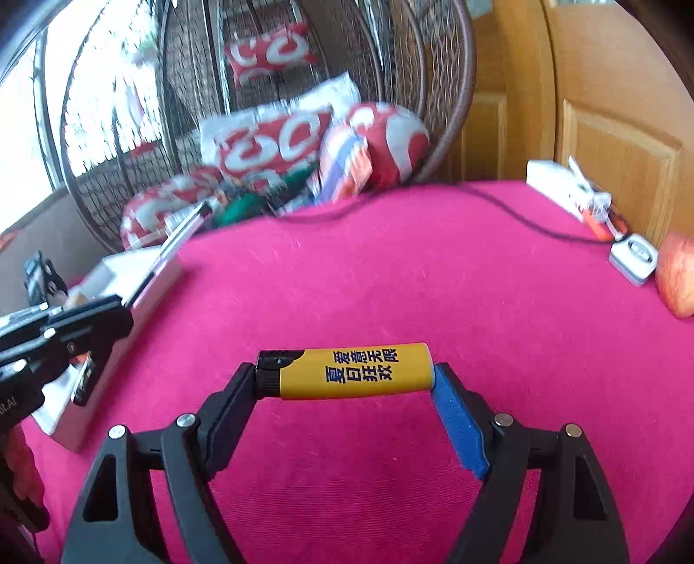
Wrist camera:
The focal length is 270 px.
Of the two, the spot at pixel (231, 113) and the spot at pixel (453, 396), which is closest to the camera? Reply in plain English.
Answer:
Of the two, the spot at pixel (231, 113) and the spot at pixel (453, 396), the one nearest the camera is the spot at pixel (453, 396).
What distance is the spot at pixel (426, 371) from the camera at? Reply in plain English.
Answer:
The distance between the camera and the spot at pixel (426, 371) comes out to 10.7 centimetres.
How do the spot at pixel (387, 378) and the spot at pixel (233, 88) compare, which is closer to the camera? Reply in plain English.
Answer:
Comparing how far the spot at pixel (387, 378) and the spot at pixel (233, 88) are from the camera, the nearer is the spot at pixel (387, 378).
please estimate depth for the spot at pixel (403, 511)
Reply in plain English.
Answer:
From the lens, the spot at pixel (403, 511) is about 10.2 centimetres away.
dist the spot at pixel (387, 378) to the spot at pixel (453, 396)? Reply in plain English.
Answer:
A string stretched from the spot at pixel (387, 378) to the spot at pixel (453, 396) would measure 3.0 centimetres.
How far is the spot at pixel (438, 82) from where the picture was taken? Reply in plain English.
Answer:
In camera coordinates, the spot at pixel (438, 82) has a depth of 39.7 centimetres.
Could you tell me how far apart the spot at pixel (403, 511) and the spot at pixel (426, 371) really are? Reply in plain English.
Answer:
The straight-line distance between the spot at pixel (403, 511) and the spot at pixel (426, 371) is 8.0 centimetres.
